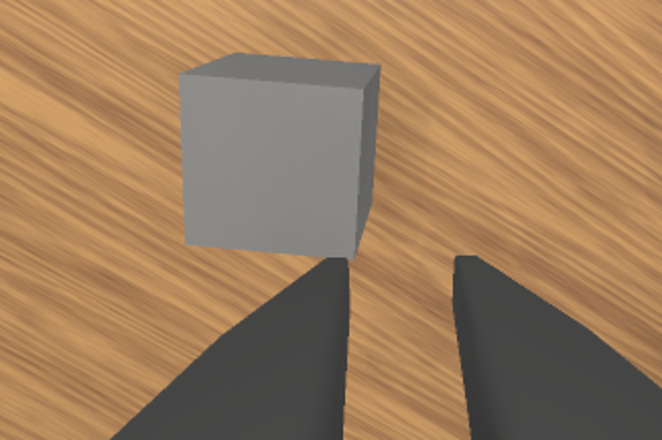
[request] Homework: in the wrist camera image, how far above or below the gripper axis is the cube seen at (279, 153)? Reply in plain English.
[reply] That's 2.0 centimetres up, gripper frame.
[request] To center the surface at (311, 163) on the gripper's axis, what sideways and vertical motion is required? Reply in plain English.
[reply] You'd go 1.9 centimetres left and 1.8 centimetres up.
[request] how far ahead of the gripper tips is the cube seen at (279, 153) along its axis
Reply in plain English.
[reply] Roughly 2.1 centimetres ahead of the tips.
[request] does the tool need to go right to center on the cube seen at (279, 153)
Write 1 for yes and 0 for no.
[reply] 0
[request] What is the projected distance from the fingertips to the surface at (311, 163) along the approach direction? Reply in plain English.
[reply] 2.0 centimetres more.
